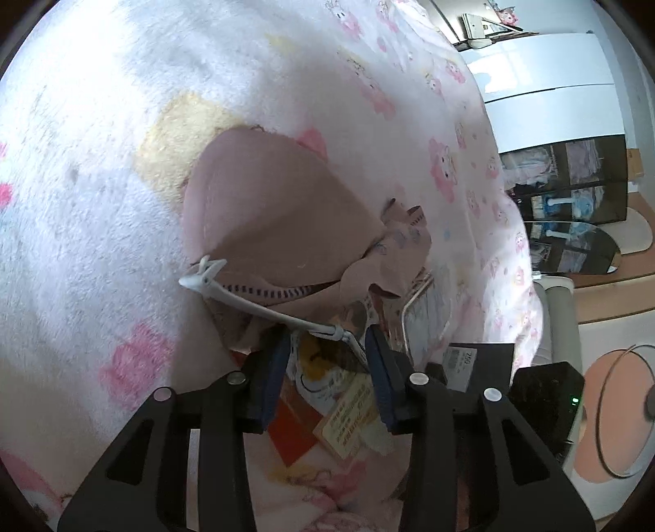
From the viewpoint of this photo, the printed paper cards seen at [328, 401] is 12.8 cm away.
In this image, the depth of the dusty-pink cloth pouch seen at [266, 205] is roughly 9.1 cm.
Measured from the camera, the point at [365, 183] sits behind the slim white hair clip seen at [278, 316] by 5.4 cm.
